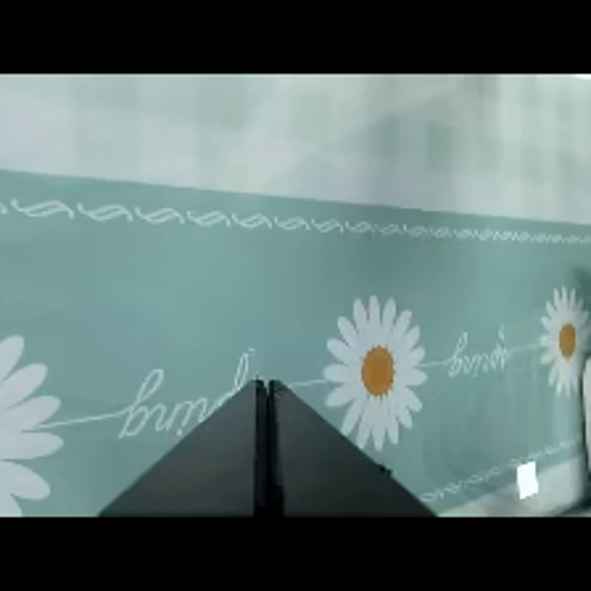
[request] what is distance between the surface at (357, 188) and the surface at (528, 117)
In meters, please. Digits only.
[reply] 0.28
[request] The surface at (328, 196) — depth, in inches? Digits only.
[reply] 18
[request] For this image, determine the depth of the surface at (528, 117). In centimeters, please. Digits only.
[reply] 66
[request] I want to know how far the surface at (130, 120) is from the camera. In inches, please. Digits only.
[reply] 14
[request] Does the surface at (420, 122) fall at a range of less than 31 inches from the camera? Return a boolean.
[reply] true
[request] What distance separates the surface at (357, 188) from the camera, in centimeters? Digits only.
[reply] 49
